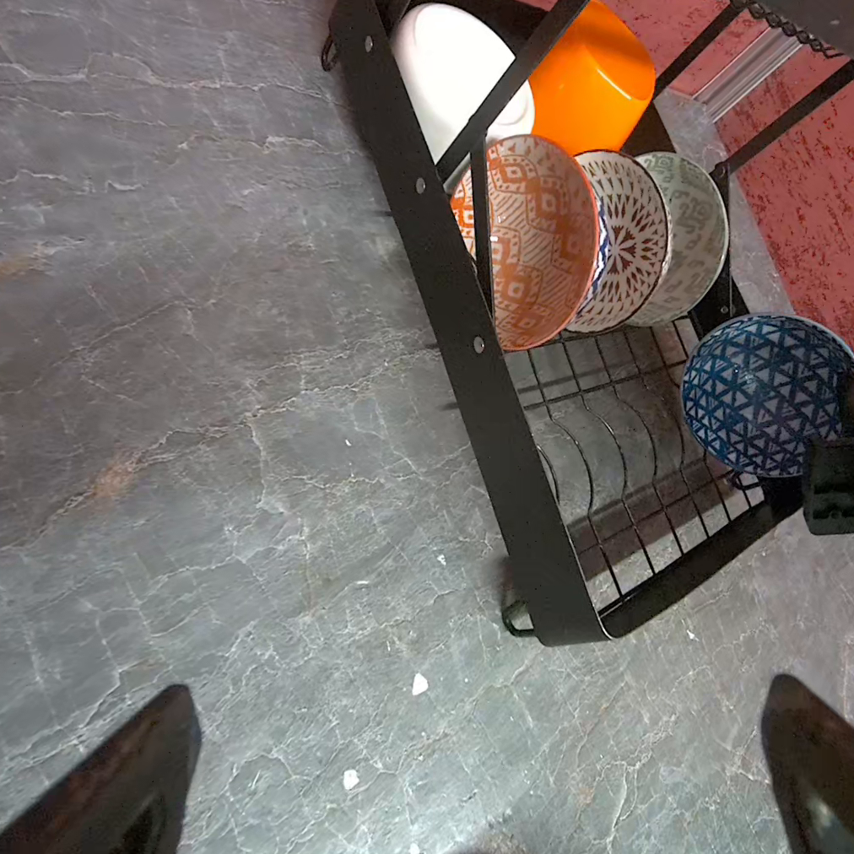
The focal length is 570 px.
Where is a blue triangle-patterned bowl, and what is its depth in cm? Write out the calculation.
Position in the image: (764, 392)
Edge pixels: (716, 459), (831, 331)
Size in pixels = sqrt((831 - 716)^2 + (459 - 331)^2) = 172 px
Real size ≈ 11.6 cm
Distance from the camera = focal length * real size / size in pixels = 570 * 11.6 / 172 = 38.4 cm
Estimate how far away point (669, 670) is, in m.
0.384
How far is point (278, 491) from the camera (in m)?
0.283
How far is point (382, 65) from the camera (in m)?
0.339
